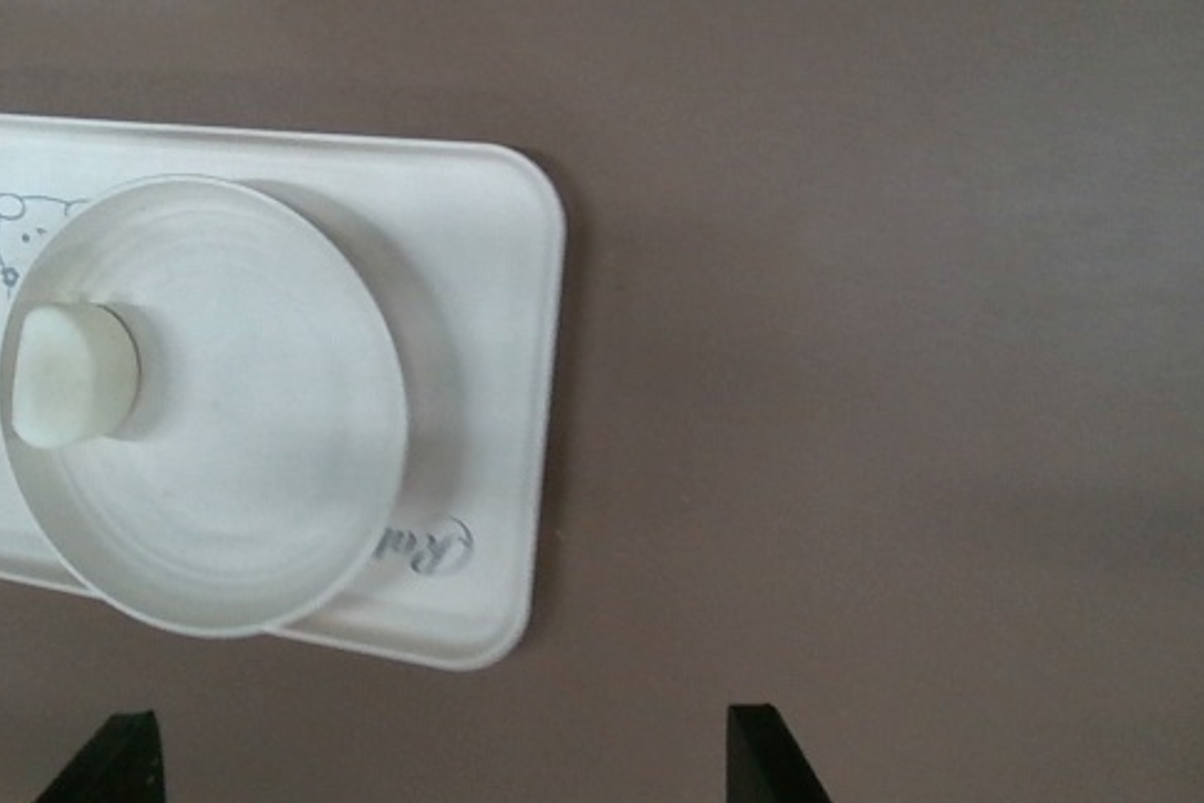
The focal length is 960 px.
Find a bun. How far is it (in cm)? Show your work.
Pixel: (73, 372)
Edges: (74, 303), (74, 442)
Span in the image = 442 − 303 = 139 px
True span ≈ 6.3 cm
Distance from the camera = focal length × true span / span in the image = 960 × 6.3 / 139 = 43.5 cm
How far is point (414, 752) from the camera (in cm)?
43.6
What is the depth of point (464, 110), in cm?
39.0
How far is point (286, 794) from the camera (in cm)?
45.6
